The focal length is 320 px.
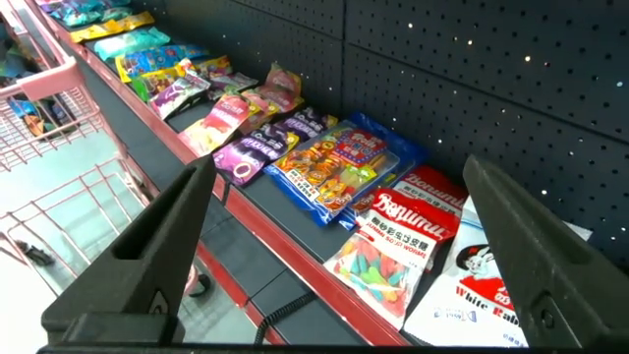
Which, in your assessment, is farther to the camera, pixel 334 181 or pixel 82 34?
pixel 82 34

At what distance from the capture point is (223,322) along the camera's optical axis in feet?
2.983

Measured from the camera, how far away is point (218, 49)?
0.955 m

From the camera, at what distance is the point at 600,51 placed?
1.169 feet

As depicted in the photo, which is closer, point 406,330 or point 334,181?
point 406,330

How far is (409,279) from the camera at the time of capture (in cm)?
41.6

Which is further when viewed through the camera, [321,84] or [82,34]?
[82,34]

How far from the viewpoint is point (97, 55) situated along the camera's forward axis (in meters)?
0.961

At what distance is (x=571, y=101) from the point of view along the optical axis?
1.306 ft

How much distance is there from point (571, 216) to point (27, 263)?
1.207m

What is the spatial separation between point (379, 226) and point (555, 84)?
283 millimetres

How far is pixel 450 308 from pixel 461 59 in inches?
13.30

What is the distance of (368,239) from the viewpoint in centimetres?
45.9

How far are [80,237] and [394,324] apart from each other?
1152 millimetres

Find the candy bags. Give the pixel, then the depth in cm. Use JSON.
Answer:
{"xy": [340, 162], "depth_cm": 56.0}

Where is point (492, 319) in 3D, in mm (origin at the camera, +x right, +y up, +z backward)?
(205, -165, -377)

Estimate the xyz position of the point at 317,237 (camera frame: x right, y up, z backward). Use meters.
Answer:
(0.004, -0.092, -0.493)

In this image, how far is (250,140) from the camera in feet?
2.110
